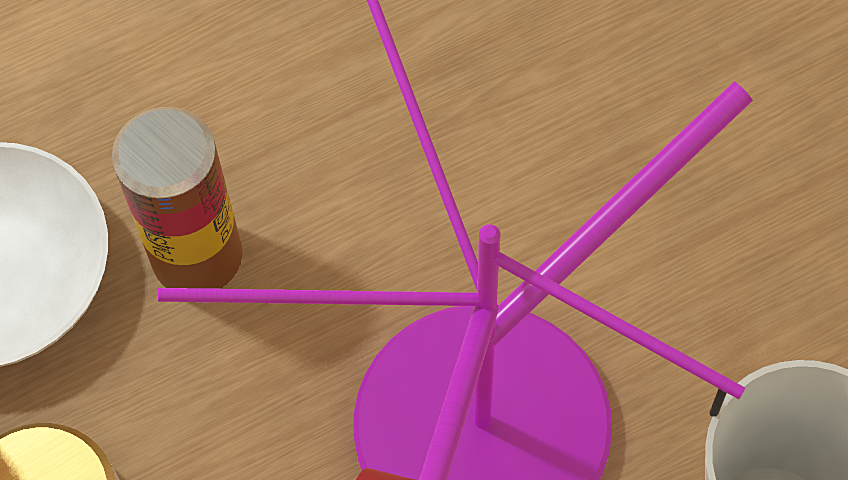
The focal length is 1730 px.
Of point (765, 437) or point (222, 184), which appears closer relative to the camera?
point (765, 437)

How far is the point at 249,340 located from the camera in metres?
0.984

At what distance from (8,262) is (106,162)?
0.084 metres

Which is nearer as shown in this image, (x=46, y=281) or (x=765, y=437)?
(x=765, y=437)

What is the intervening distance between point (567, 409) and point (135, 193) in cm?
26.2

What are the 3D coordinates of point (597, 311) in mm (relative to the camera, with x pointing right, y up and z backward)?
(74, -30, -735)

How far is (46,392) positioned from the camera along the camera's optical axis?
972 mm

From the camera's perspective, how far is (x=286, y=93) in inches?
41.46

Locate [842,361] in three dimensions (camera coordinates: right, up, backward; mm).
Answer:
(235, -68, -972)

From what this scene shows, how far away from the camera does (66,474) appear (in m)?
0.915

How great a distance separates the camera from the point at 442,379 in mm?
957

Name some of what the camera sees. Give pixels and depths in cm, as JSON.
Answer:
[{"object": "can", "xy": [178, 198], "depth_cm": 88.2}]

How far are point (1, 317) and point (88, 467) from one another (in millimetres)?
123

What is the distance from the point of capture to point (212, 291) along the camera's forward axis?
77.0 centimetres

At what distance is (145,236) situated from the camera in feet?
3.065

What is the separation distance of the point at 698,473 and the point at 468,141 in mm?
241

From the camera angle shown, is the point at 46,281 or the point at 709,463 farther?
the point at 46,281

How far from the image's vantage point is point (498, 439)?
0.941 meters
